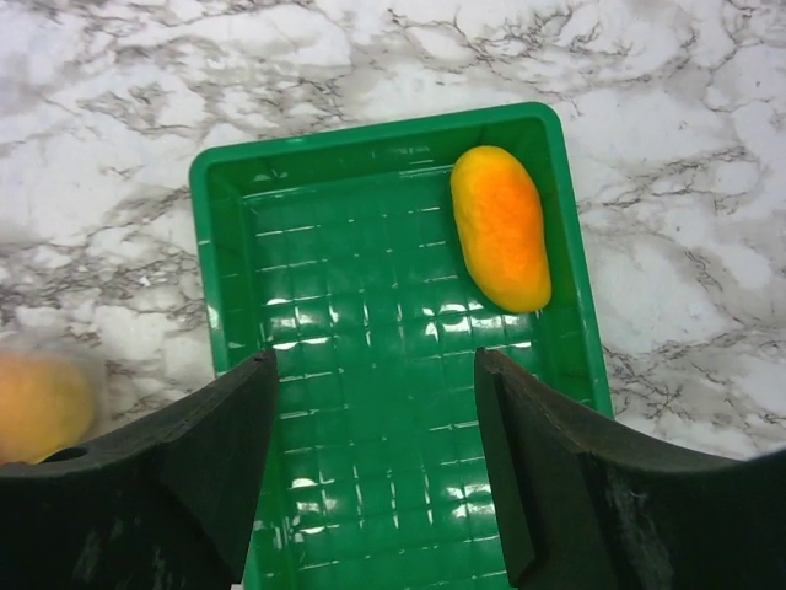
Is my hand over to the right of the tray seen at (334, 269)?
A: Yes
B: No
A
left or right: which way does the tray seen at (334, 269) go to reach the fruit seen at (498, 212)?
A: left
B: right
B
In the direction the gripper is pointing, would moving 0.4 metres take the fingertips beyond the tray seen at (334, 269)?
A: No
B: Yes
B
